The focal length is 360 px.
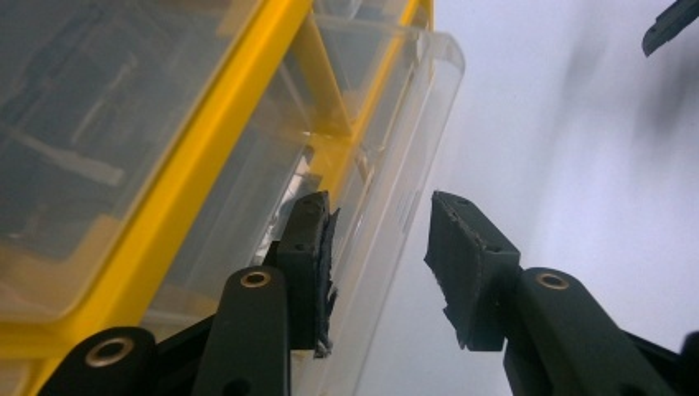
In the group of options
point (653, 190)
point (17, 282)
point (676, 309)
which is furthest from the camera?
point (653, 190)

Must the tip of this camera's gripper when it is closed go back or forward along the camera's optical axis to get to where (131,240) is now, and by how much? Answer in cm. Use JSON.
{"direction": "back", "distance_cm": 2.4}

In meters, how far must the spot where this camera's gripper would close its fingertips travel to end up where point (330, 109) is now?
0.092

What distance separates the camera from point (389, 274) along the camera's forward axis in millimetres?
284

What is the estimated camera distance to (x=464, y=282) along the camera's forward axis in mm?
81

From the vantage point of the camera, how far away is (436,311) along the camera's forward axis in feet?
0.885

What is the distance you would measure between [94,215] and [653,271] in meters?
0.326

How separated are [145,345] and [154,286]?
0.136 ft

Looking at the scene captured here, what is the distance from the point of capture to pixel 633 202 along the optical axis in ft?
0.887

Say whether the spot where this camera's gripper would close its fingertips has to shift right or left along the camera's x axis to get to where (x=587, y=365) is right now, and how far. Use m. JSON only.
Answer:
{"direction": "right", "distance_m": 0.024}

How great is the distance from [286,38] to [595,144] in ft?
0.929

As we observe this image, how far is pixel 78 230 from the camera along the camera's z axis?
86mm

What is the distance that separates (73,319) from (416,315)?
0.753ft

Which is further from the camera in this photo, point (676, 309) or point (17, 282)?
point (676, 309)

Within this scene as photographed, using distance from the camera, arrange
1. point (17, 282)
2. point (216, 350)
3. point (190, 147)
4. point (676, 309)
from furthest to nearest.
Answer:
point (676, 309)
point (190, 147)
point (17, 282)
point (216, 350)

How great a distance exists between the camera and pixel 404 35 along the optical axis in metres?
0.226

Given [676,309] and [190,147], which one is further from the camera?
[676,309]

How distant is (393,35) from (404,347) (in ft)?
0.706

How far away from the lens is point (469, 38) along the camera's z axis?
0.357 m

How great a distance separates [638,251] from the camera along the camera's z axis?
25.8 centimetres

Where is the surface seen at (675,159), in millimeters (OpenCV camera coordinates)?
(253, -30, 276)

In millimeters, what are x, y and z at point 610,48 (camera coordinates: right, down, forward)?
(237, -136, 322)

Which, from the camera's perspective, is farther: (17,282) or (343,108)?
(343,108)

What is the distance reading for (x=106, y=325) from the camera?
8.3 cm

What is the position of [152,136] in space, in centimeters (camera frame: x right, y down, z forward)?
(-5.3, -1.7, 9.6)

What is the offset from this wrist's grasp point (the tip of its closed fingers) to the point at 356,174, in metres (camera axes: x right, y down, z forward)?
(-0.005, -0.022, 0.100)

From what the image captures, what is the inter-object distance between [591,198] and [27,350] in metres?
0.328
